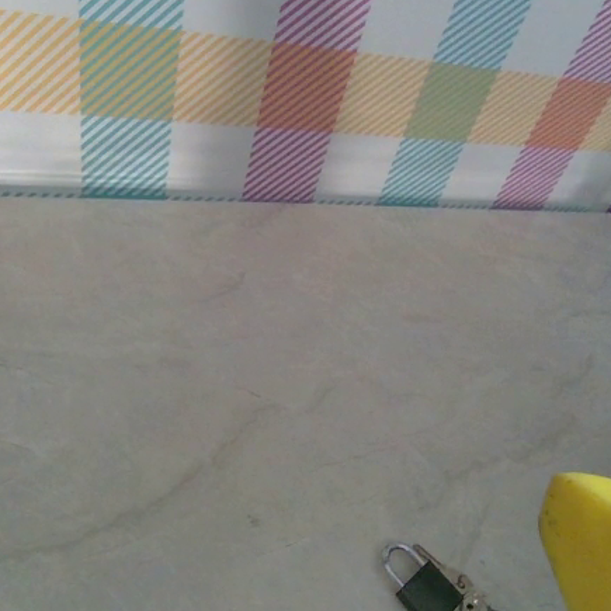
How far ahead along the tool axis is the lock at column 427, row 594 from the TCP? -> 5.8 inches.
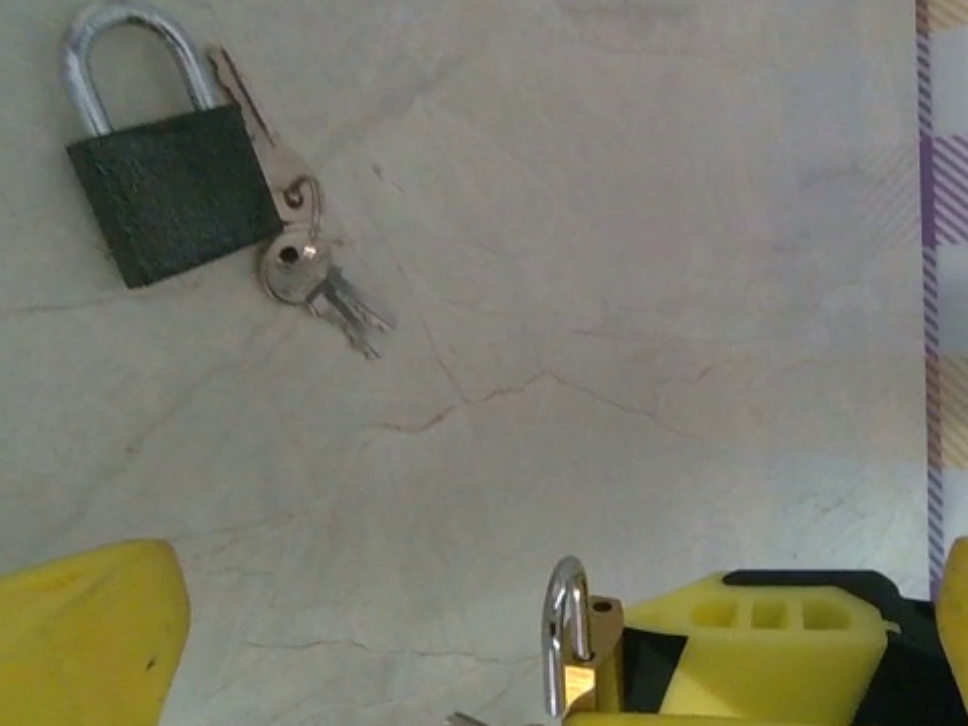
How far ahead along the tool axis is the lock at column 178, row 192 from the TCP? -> 2.8 inches.
